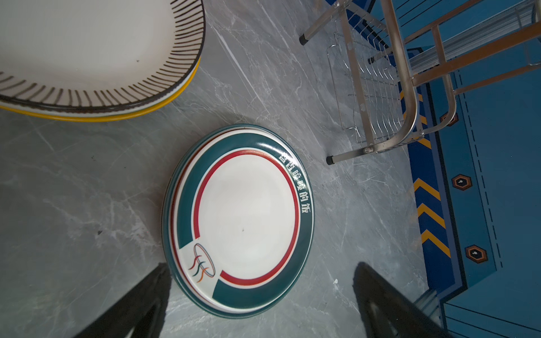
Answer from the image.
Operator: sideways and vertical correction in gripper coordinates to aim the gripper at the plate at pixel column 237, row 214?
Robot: left 3.0cm, down 5.2cm
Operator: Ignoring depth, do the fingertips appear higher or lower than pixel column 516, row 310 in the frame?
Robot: higher
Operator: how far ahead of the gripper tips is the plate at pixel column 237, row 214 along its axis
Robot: roughly 10.4cm
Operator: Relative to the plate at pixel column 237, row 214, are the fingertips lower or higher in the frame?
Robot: lower
